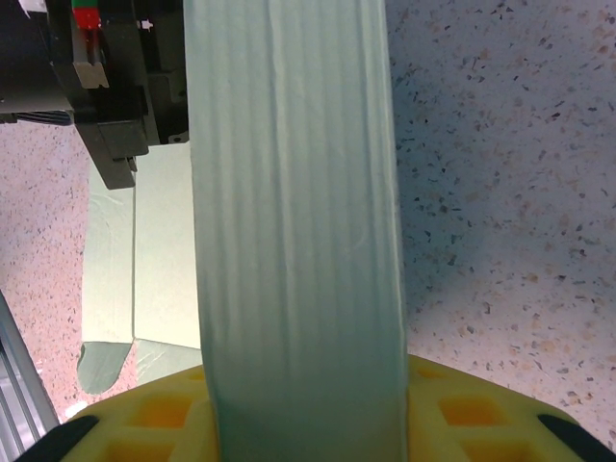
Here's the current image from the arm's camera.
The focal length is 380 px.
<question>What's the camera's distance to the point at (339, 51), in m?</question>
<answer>0.070 m</answer>
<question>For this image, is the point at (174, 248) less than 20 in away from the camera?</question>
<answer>Yep</answer>
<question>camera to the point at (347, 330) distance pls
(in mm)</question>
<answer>68 mm</answer>
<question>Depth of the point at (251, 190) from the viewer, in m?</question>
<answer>0.068 m</answer>
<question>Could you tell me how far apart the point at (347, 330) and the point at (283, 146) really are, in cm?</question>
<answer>3.5 cm</answer>
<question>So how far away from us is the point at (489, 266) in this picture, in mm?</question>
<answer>144 mm</answer>
